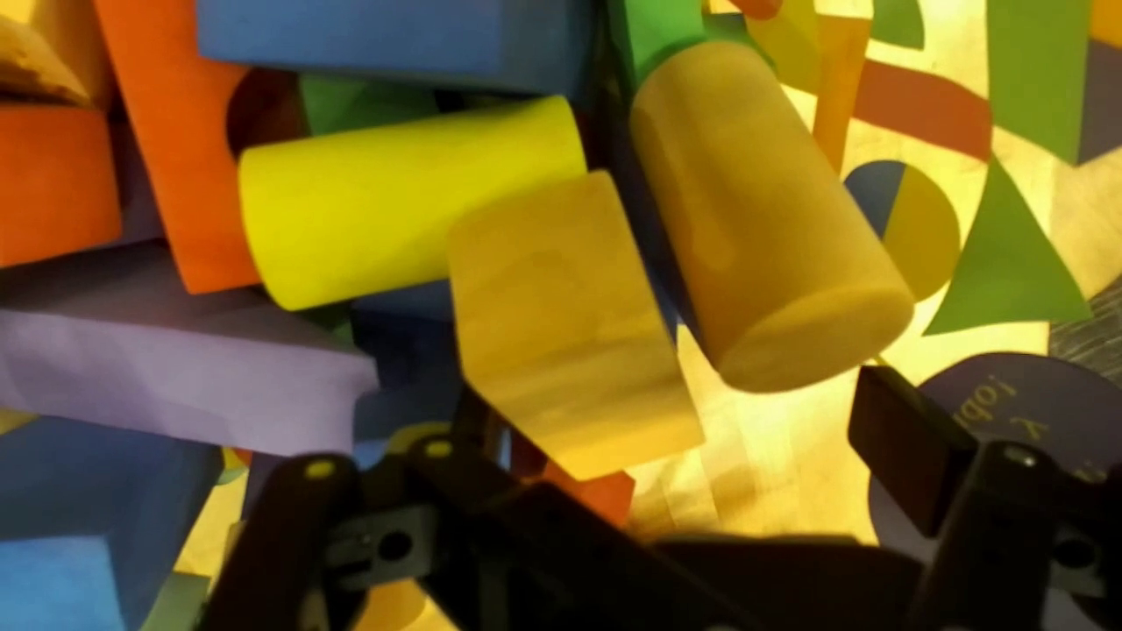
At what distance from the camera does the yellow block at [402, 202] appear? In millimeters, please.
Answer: About 137 mm.
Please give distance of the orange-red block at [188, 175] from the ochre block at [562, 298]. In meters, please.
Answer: Close to 0.101 m.
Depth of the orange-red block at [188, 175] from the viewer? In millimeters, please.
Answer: I'd say 156 mm.
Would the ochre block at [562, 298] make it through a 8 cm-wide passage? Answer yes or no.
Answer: Yes.
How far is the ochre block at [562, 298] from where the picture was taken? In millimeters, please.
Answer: That's 123 mm.
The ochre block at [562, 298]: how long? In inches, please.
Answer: 2.8 in end to end.
